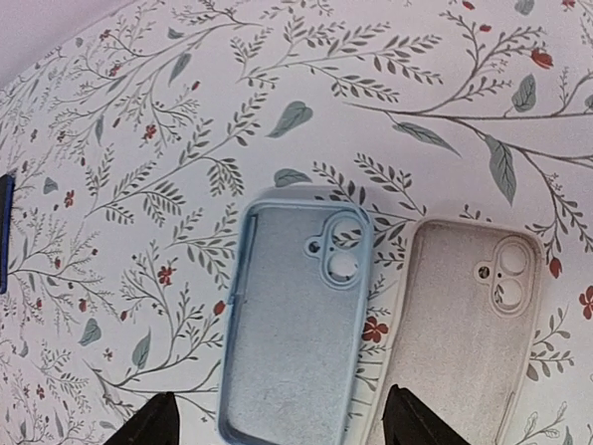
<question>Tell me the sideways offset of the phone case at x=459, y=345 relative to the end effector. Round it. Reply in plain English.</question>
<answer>Roughly 4 inches to the right for the phone case at x=459, y=345.</answer>
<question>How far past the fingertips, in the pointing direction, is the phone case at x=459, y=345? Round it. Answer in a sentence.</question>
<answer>The phone case at x=459, y=345 is 2 inches ahead.</answer>
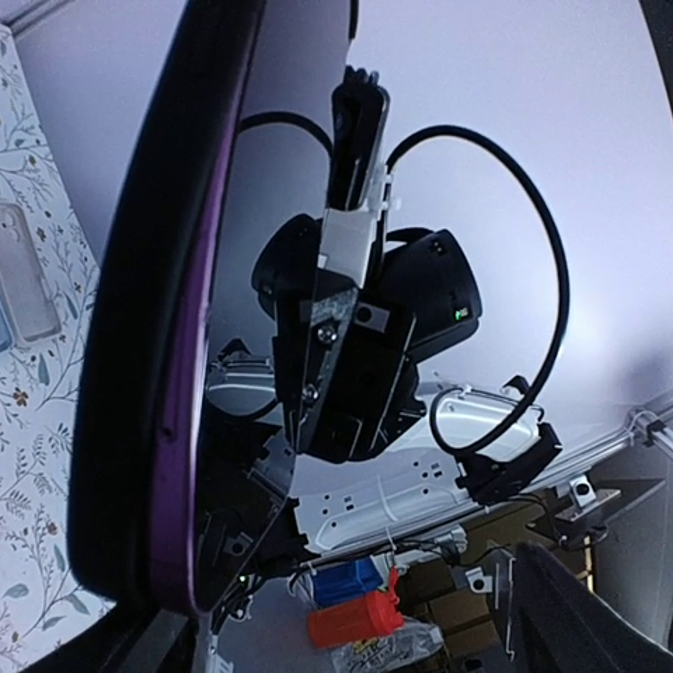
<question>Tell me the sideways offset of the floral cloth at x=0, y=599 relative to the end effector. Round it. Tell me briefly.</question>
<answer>Roughly 10 inches to the left for the floral cloth.</answer>
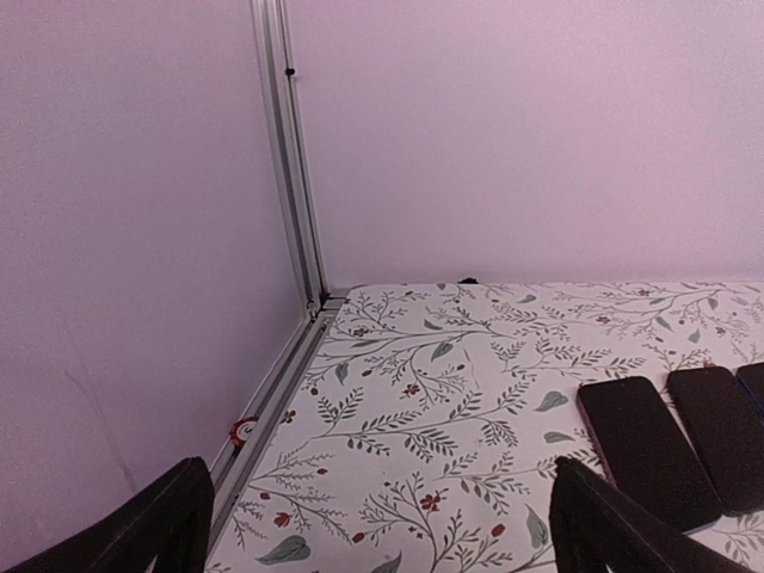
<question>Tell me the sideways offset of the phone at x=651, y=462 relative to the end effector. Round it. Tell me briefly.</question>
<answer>Roughly 7 inches to the right for the phone at x=651, y=462.</answer>
